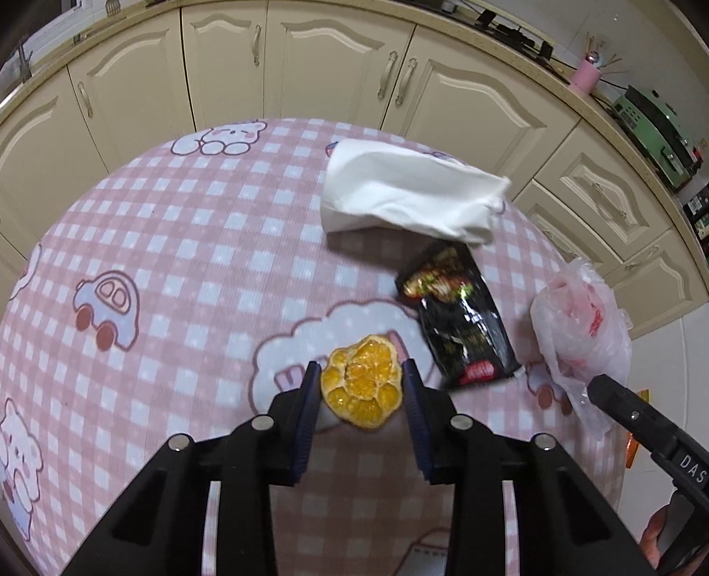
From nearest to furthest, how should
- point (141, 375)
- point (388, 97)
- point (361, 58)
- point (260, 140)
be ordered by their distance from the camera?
point (141, 375)
point (260, 140)
point (361, 58)
point (388, 97)

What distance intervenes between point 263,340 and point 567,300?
0.152 m

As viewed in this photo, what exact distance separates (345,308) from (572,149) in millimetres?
670

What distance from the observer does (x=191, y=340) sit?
4.97 inches

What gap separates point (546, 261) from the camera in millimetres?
194

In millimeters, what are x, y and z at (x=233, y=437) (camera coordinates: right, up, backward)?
(-34, -41, -65)

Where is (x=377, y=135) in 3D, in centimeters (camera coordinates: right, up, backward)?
(1.9, 13.1, -21.9)

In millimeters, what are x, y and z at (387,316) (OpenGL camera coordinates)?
(17, -15, -151)

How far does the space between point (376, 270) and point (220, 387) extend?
0.344ft

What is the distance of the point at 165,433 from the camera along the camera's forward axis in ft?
0.340

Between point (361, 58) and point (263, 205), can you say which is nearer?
point (263, 205)

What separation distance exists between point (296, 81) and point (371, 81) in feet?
0.744

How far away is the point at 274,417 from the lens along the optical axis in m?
0.078

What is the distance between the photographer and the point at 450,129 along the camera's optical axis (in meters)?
0.590

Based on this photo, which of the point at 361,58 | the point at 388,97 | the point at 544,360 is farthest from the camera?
the point at 388,97

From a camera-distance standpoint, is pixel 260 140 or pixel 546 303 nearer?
pixel 546 303

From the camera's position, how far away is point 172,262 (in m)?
0.141

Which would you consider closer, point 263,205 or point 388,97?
point 263,205

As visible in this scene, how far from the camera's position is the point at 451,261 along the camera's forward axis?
0.158 metres

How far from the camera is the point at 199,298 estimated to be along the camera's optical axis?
0.447 feet

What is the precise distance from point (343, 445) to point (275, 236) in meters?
0.119

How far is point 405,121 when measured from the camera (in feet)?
2.068

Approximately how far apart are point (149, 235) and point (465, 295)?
7.74 inches
